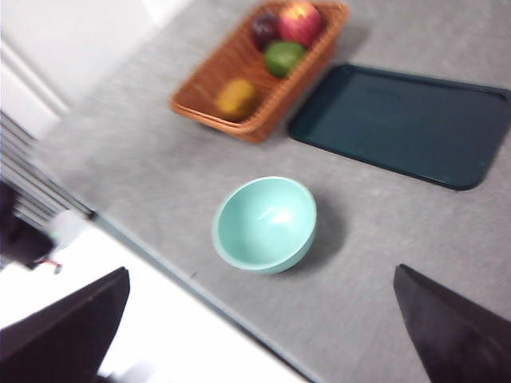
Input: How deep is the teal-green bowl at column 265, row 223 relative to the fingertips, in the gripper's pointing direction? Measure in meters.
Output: 0.298 m
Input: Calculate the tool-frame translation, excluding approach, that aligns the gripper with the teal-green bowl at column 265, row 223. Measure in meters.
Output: 0.004 m right and 0.127 m down
